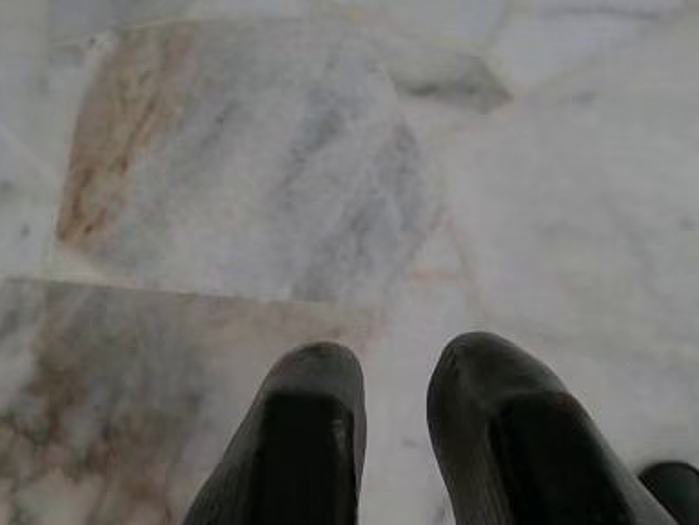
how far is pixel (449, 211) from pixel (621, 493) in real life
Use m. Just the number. 0.693
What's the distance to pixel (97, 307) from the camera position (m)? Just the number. 0.821
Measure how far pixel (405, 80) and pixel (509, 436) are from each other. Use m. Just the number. 0.759
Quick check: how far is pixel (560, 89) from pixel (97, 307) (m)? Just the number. 0.543
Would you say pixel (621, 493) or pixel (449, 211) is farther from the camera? pixel (449, 211)
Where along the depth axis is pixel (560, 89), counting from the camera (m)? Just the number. 0.757
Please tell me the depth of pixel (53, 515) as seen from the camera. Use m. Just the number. 0.777
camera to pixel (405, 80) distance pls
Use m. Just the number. 0.799
